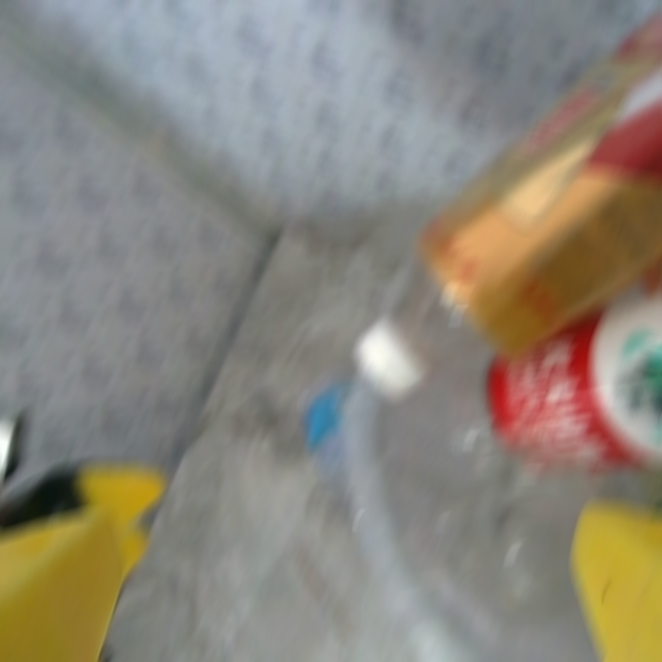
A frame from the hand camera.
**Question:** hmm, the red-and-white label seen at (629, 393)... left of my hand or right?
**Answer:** right

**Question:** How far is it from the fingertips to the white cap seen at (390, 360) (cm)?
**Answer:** roughly 12.3 centimetres

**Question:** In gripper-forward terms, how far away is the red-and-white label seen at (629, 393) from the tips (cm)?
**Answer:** roughly 8.7 centimetres

